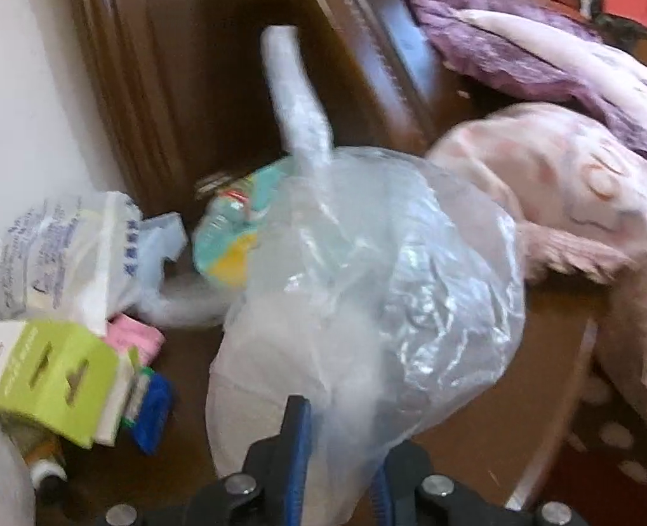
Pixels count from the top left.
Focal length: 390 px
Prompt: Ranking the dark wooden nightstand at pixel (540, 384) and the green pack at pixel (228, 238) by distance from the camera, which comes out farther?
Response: the green pack

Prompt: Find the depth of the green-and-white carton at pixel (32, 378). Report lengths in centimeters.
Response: about 13.3 centimeters

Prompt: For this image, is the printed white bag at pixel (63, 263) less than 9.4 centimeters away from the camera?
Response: nope

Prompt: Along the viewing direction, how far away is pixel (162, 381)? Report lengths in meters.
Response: about 0.204 meters

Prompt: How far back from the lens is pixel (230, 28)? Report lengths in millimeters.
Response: about 359 millimeters

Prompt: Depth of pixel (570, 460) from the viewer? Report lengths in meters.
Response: about 0.288 meters

